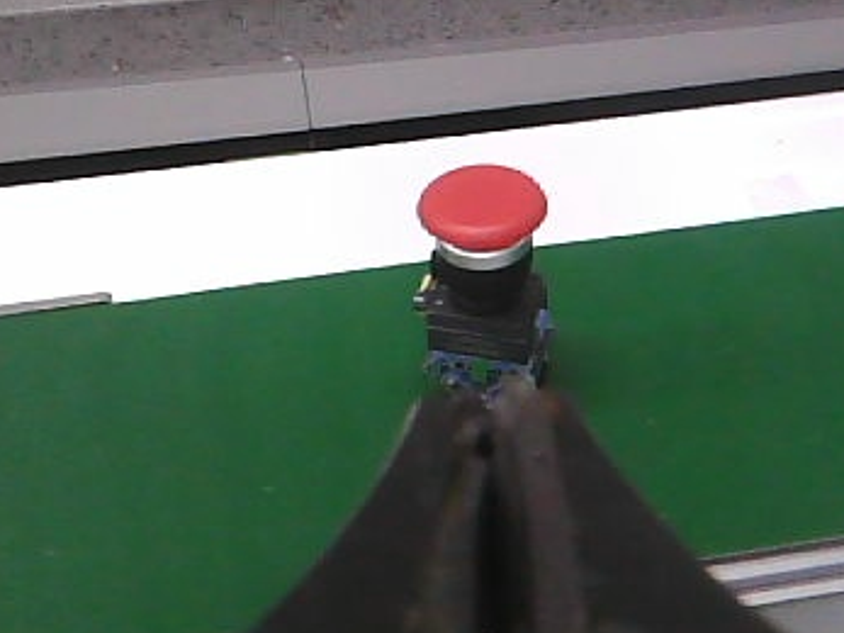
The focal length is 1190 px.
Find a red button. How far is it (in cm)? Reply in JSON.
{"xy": [485, 205], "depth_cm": 35.5}
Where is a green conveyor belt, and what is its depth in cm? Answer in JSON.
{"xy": [79, 485], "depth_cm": 36.1}
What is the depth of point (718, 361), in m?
0.396
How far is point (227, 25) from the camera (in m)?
0.586
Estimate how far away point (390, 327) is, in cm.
41.6
